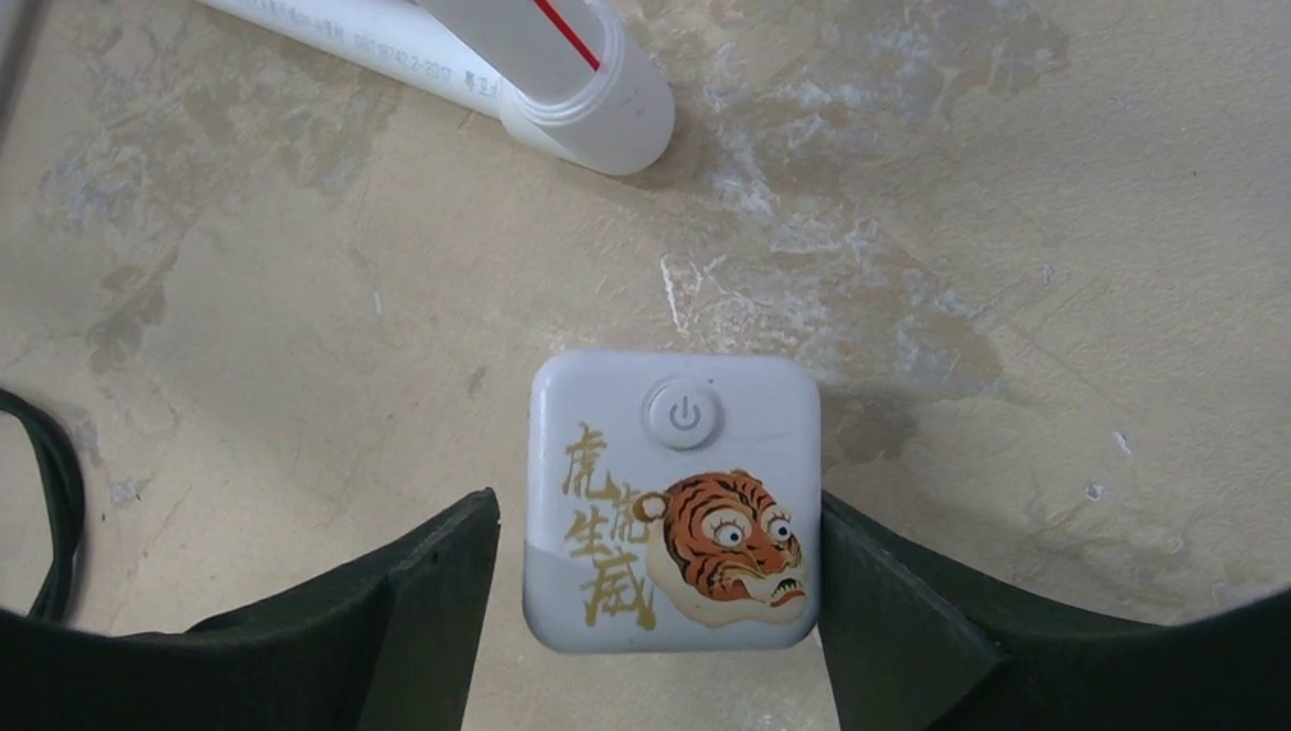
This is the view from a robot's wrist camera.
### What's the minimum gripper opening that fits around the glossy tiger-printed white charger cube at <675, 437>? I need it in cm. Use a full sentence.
The span of the glossy tiger-printed white charger cube at <675, 437> from edge to edge is 5.4cm.

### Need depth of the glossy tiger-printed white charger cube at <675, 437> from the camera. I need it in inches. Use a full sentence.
In camera coordinates, the glossy tiger-printed white charger cube at <675, 437> has a depth of 4.8in.

